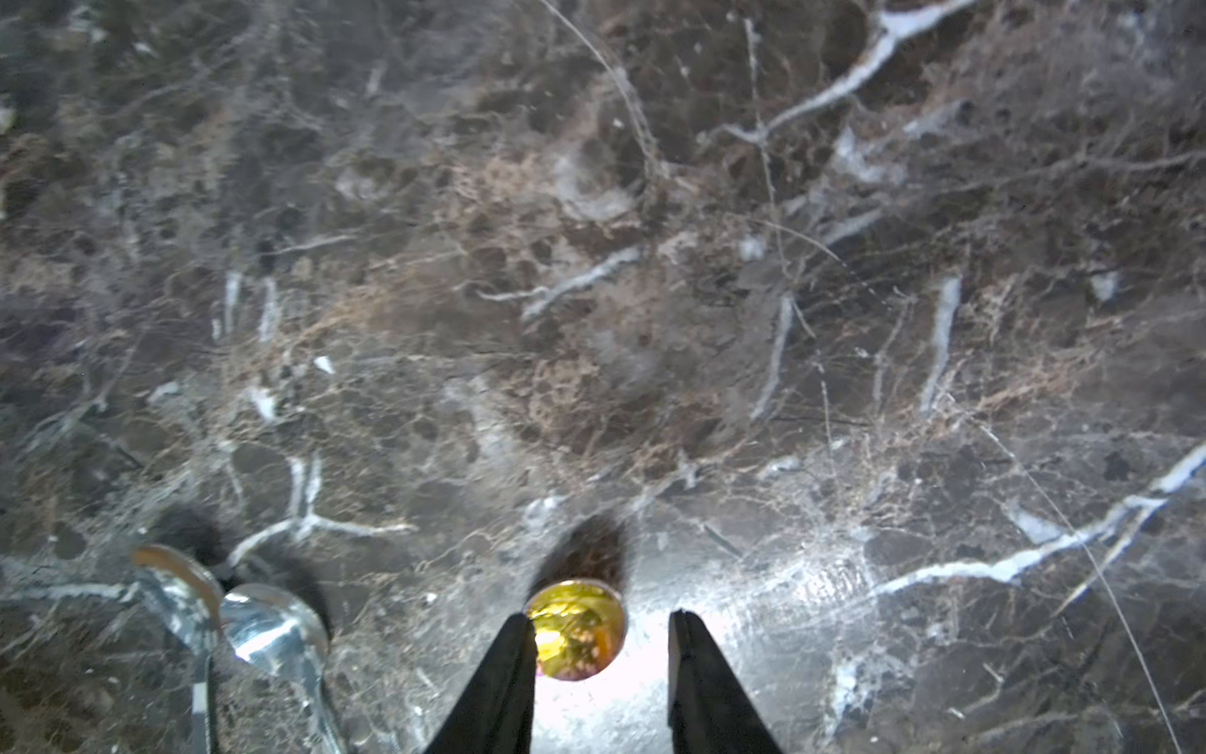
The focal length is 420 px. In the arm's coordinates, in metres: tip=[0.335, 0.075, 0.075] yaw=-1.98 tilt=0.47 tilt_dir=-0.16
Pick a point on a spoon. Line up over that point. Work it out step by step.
Spoon: at (274, 629)
Where the gripper would land: (620, 531)
Gap right in the picture: about -0.138 m
Gap up in the picture: about -0.041 m
Picture right, in the arm's axes = (cos(yaw), sin(yaw)) = (cos(-1.98), sin(-1.98)) = (-0.398, -0.917)
Picture up, in the arm's axes = (-sin(yaw), cos(yaw)) = (0.917, -0.398)
Move = gap right * picture right + gap up * picture up = -0.138 * (-0.398, -0.917) + (-0.041) * (0.917, -0.398) = (0.017, 0.143) m
New position = tip + move = (0.335, 0.075) + (0.017, 0.143) = (0.352, 0.218) m
Length of the move = sqrt(0.017^2 + 0.143^2) = 0.144 m
Lined up already (within 0.02 m)? 0.144 >= 0.02, so no
